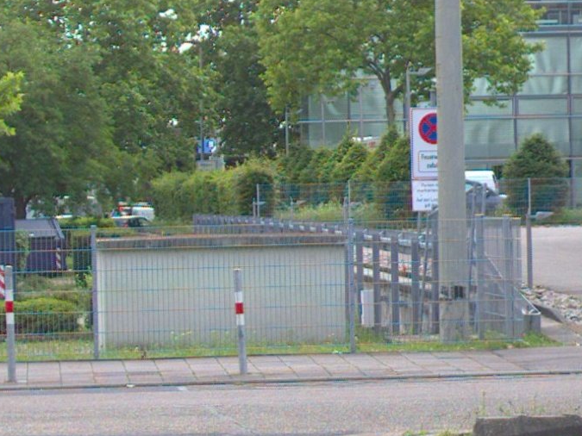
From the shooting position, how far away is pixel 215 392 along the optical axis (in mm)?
24407

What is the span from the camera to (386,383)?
25.5 metres

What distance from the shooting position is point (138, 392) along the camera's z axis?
2454 centimetres

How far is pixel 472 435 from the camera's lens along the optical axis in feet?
61.9

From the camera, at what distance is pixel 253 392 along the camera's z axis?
79.9ft

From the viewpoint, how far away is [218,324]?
1348 inches

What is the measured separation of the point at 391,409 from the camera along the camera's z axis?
22155 millimetres

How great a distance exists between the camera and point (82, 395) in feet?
79.6

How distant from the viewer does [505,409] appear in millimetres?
21993
